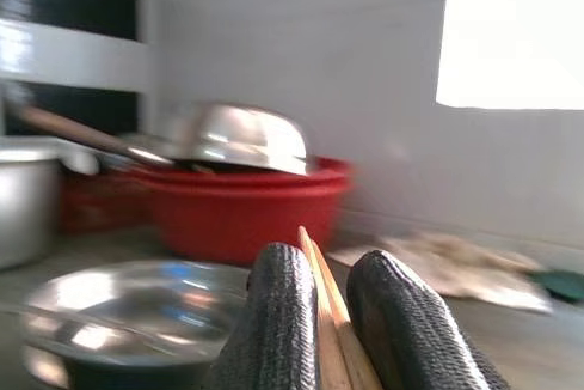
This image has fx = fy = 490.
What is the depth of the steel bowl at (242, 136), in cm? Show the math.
Real span: about 16.2 cm
Endpoints: (170, 128), (304, 143)
Apparent span = sqrt((304 - 170)^2 + (143 - 128)^2) = 135 px
Depth = focal length * real span / apparent span = 490 * 16.2 / 135 = 58.8 cm
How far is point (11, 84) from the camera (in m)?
0.81
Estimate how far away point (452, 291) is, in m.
0.49
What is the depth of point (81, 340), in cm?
30.6
